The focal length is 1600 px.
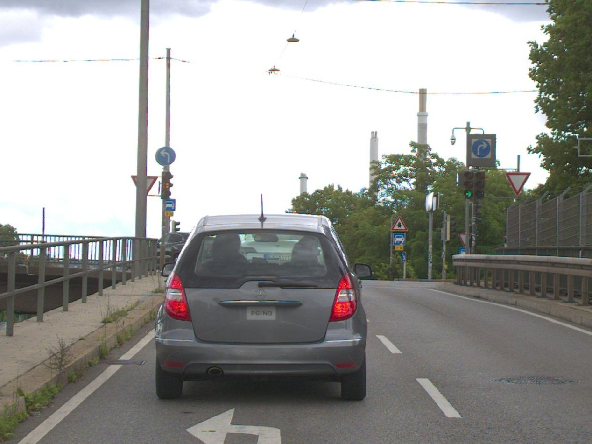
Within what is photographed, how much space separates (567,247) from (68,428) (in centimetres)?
2314

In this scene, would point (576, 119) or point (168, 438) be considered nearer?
point (168, 438)

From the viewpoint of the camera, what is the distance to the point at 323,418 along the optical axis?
40.2 feet

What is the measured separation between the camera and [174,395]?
504 inches

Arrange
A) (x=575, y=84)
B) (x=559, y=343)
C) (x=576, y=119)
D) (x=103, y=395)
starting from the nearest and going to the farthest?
(x=103, y=395) → (x=559, y=343) → (x=576, y=119) → (x=575, y=84)

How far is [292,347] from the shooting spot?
41.1 ft

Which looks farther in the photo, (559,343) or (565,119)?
(565,119)

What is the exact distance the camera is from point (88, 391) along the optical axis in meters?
14.1

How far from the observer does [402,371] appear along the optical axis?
53.2ft

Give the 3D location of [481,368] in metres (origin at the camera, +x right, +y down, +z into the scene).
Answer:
(1.94, 1.52, 16.71)

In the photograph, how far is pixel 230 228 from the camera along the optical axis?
12856mm

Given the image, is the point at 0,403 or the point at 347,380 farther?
the point at 347,380

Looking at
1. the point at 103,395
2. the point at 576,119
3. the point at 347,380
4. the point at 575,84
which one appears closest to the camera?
the point at 347,380

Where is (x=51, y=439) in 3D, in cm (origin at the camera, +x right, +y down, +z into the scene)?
(-169, 148, 1103)

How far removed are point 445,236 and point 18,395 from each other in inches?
2585

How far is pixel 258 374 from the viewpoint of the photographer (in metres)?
12.4

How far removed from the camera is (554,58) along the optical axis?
38032 millimetres

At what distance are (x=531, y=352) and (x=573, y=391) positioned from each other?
4231 millimetres

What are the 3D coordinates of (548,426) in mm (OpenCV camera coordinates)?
(1906, 1537, 12046)

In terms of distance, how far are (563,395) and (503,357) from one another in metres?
3.97

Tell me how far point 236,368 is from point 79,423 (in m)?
1.36

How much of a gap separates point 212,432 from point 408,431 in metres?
1.43

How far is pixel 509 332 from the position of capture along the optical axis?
73.6ft
